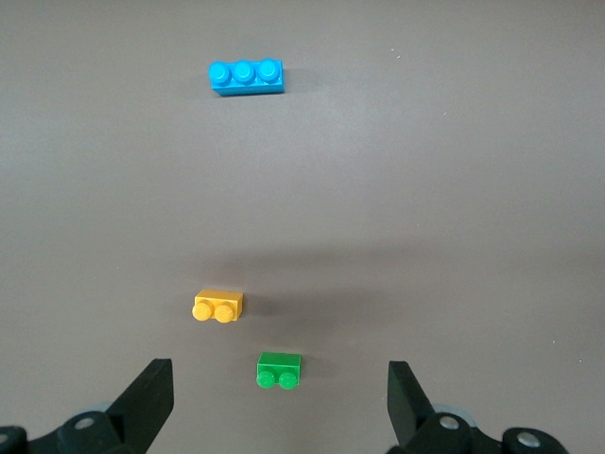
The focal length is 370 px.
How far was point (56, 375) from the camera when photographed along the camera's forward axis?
58.8 cm

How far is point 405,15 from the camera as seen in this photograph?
0.490 m

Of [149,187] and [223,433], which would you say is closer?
[149,187]

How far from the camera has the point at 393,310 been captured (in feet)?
1.817

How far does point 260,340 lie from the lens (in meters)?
0.568

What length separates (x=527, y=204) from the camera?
52.4 centimetres

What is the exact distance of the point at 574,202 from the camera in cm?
52.1

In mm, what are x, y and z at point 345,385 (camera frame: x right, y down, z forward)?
(63, 243, 575)

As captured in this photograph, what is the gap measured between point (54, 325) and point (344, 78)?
58.1 cm

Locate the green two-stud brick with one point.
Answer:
(280, 371)

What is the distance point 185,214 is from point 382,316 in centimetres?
33.2

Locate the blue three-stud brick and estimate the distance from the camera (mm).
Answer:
[246, 76], 458 mm

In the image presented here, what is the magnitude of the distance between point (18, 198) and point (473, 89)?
0.679 meters

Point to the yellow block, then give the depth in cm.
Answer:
(218,306), 51.0 cm

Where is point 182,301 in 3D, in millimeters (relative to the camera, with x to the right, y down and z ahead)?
(-188, 108, 562)

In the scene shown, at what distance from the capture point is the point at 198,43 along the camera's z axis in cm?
50.3

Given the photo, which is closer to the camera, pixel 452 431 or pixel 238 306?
pixel 452 431

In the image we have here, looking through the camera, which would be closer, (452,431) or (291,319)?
(452,431)

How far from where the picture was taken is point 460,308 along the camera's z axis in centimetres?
55.0

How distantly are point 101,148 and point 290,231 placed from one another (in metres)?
0.301
